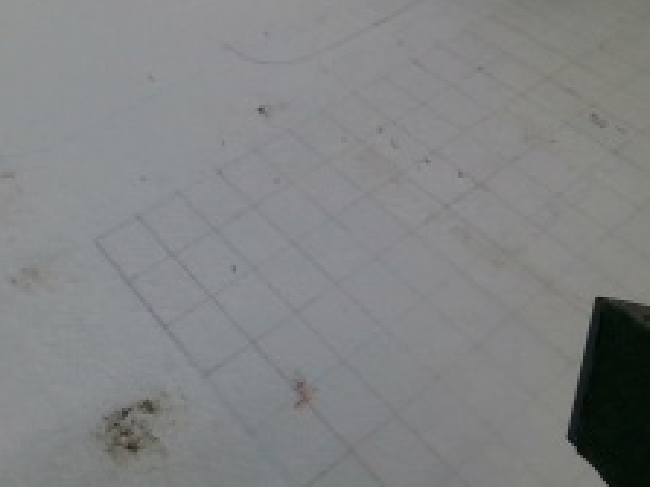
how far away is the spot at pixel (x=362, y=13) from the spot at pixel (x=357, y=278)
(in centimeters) About 17.0 centimeters.
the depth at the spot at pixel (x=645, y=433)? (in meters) About 0.091 meters.
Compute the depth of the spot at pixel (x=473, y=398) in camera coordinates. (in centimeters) About 21.1 centimeters.
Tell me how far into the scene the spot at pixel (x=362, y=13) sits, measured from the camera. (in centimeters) About 34.3 centimeters.
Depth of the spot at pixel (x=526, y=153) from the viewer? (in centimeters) About 28.8 centimeters.
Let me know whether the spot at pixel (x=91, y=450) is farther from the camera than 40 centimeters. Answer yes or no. No.
